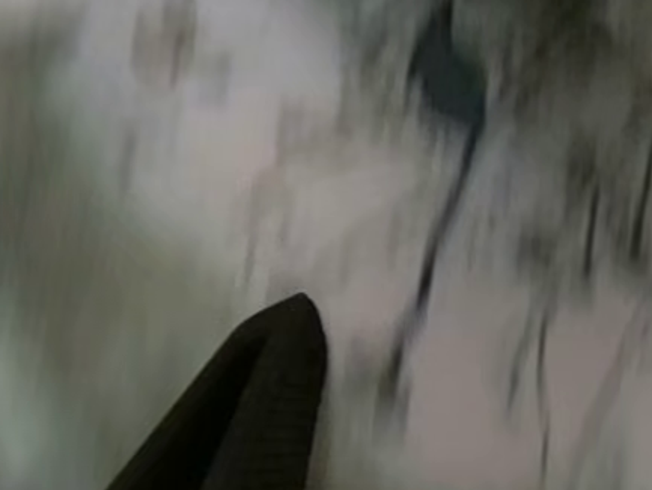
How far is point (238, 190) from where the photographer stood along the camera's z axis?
162mm

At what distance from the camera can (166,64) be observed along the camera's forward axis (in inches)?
6.55

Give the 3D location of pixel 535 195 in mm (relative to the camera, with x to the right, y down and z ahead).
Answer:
(35, -9, 163)

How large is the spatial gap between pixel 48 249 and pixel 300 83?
1.84 inches

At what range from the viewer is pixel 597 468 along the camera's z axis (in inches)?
5.76

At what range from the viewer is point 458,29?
0.558 feet

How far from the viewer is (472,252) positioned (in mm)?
159

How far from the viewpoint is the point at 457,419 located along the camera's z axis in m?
0.149

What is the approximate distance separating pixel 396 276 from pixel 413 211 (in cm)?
1.1

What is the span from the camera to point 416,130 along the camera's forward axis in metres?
0.167

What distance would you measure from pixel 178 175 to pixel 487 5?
0.059 m

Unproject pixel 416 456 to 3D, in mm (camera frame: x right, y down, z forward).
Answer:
(13, 32, 146)

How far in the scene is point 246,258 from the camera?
0.518 ft

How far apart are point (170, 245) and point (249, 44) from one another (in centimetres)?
3.6

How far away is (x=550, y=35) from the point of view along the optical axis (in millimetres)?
170

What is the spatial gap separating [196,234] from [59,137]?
0.074 ft

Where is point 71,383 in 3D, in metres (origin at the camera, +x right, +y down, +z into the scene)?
(-0.034, 0.019, 0.145)
